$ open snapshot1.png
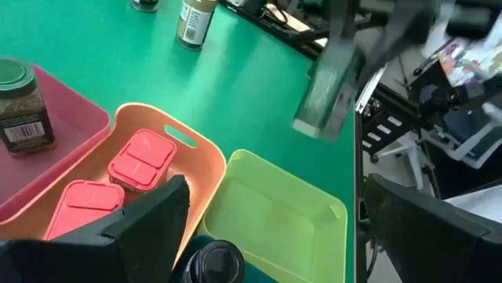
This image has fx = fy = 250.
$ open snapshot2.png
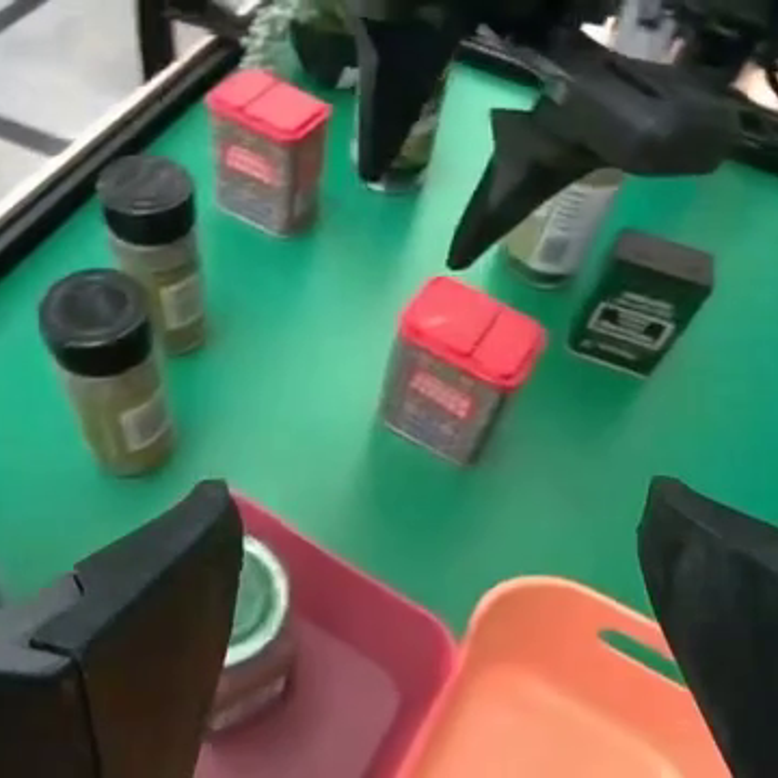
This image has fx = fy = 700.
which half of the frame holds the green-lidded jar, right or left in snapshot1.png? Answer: left
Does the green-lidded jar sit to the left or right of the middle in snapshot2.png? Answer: left
